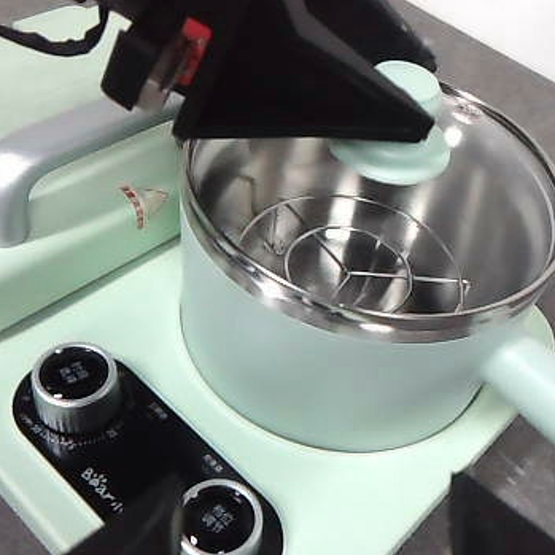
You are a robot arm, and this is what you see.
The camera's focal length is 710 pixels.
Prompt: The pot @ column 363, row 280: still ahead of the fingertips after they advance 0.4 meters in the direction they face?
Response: nope

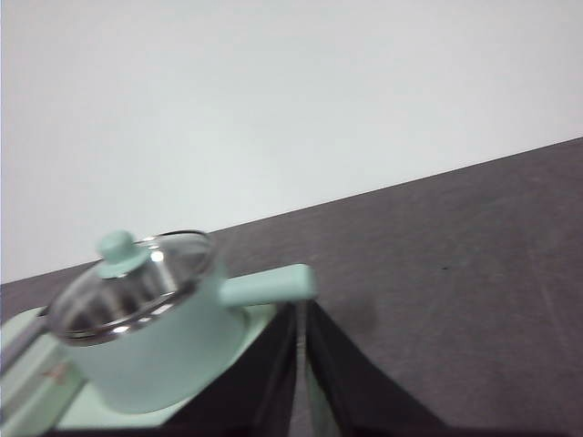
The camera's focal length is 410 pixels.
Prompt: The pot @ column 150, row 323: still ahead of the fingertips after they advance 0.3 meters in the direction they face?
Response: nope

